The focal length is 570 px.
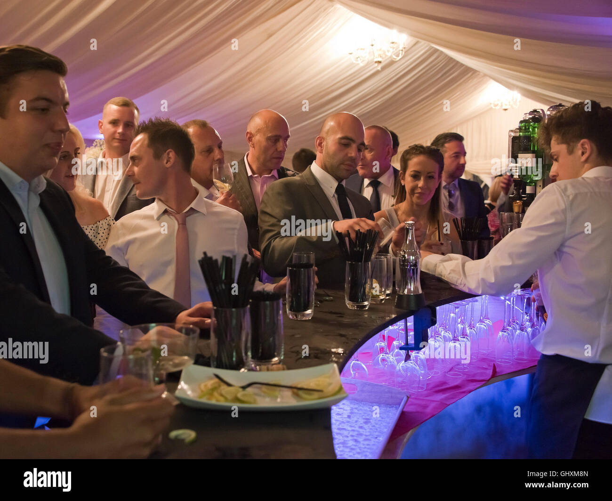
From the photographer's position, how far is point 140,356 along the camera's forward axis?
1256mm

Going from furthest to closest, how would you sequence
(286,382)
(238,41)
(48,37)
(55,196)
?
1. (238,41)
2. (48,37)
3. (55,196)
4. (286,382)

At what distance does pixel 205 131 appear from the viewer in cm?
431

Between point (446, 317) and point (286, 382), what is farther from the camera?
point (446, 317)

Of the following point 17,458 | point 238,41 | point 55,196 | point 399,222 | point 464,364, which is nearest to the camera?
point 17,458

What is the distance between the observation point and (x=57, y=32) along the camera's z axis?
6.21 metres

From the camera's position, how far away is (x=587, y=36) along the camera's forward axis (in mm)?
5824

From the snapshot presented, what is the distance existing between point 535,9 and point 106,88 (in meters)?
5.75

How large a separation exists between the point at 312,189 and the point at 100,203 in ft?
4.13

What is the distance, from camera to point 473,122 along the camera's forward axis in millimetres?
18609

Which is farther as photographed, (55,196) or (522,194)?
(522,194)

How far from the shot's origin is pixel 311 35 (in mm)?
9133

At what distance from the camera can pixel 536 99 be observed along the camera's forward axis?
32.8 ft

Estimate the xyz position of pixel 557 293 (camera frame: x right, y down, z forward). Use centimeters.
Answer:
(108, 18, 247)

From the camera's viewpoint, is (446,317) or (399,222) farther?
(399,222)

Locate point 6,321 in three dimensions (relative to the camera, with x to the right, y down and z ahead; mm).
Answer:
(-838, 200, 1609)

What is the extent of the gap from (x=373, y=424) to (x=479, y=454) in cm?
95

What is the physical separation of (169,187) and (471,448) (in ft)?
6.47

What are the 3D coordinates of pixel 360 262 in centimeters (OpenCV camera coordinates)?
(24, 5, 250)

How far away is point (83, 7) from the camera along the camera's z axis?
590 centimetres

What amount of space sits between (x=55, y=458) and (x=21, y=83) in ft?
4.29

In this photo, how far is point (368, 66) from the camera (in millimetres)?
10906

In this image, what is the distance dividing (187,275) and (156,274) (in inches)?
6.5
